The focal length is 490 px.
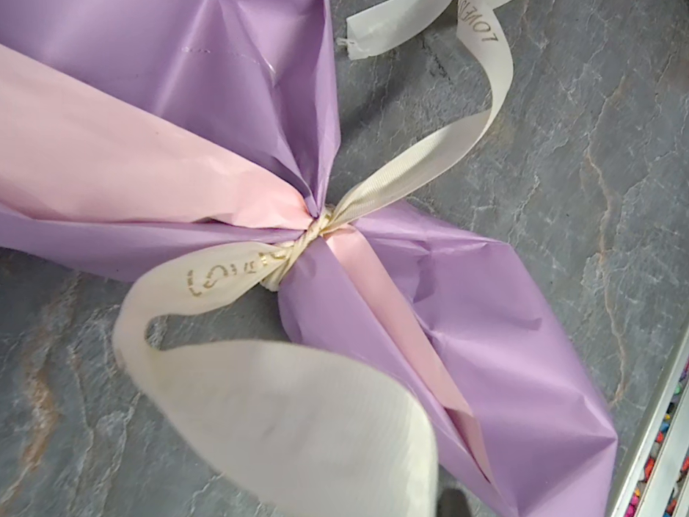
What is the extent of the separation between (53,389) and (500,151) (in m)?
0.25

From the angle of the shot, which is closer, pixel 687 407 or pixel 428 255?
pixel 428 255

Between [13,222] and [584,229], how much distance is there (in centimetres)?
29.3

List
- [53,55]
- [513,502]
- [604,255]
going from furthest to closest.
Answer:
[604,255], [513,502], [53,55]

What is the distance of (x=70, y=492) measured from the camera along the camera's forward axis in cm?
21.6

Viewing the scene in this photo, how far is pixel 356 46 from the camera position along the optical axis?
27.5 centimetres

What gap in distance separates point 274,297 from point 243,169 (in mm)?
81

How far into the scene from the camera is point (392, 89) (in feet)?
0.91

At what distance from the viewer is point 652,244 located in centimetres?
32.4

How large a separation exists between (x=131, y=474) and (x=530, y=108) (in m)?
0.28

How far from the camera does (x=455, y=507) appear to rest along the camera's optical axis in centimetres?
8.6

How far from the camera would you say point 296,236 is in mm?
202

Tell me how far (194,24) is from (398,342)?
0.455ft

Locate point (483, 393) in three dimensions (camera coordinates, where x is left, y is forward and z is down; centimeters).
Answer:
(-5.9, 20.3, 5.3)

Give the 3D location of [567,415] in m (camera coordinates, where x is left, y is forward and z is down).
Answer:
(-0.097, 0.203, 0.063)

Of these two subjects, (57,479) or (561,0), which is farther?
(561,0)

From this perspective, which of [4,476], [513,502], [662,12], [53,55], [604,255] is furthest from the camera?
[662,12]

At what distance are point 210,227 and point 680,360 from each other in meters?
0.33

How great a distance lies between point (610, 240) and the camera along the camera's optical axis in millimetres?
313

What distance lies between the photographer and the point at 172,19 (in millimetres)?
186

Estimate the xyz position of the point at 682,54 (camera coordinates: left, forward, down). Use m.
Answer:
(-0.276, 0.361, -0.155)

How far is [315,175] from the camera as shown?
202mm

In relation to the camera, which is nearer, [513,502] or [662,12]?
[513,502]
